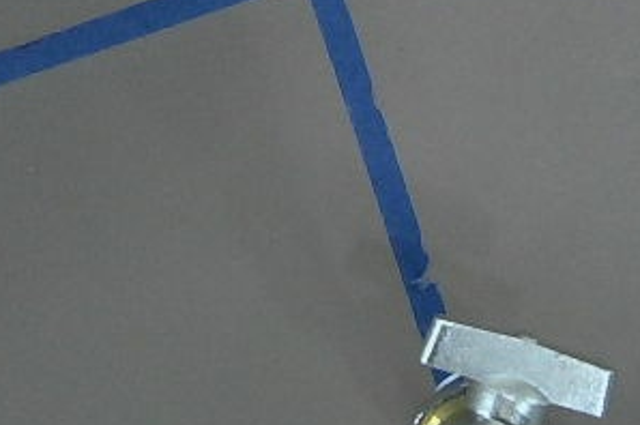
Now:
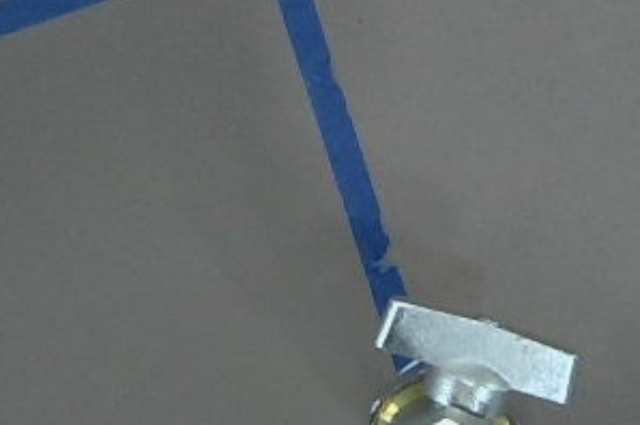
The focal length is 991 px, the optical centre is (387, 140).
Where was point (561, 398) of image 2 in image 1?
[598, 411]
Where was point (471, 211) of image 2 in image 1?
[508, 231]
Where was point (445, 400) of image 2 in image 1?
[487, 413]
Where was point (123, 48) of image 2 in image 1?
[174, 77]
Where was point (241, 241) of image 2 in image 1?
[287, 260]
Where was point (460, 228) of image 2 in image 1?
[497, 247]
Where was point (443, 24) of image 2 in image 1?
[480, 53]
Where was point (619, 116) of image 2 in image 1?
out of view
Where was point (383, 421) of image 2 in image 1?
out of view
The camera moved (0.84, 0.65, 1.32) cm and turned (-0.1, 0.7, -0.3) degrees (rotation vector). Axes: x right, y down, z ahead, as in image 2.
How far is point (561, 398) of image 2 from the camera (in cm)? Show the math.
In image 1: (598, 411)
Lens distortion: small
With the camera's turn undone = (598, 411) rotated by (0.1, -0.7, 0.3) degrees = (584, 410)
Parallax in x = 584 - 561 = 23 px
Pixels from centre = 584 - 387 = 197 px
Depth = (focal length · move right - pixels from centre · move ahead) / parallax = (991 · 0.84 - 197 · 1.32) / 23 = (832.44 - 260.04) / 23 = 572.4 / 23 = 24.9 cm
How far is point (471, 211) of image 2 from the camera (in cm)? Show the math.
In image 1: (508, 231)
Lens distortion: small
With the camera's turn undone = (508, 231) rotated by (0.1, -0.7, 0.3) degrees = (495, 230)
Parallax in x = 495 - 471 = 24 px
Pixels from centre = 495 - 387 = 108 px
Depth = (focal length · move right - pixels from centre · move ahead) / parallax = (991 · 0.84 - 108 · 1.32) / 24 = (832.44 - 142.56) / 24 = 689.88 / 24 = 28.7 cm
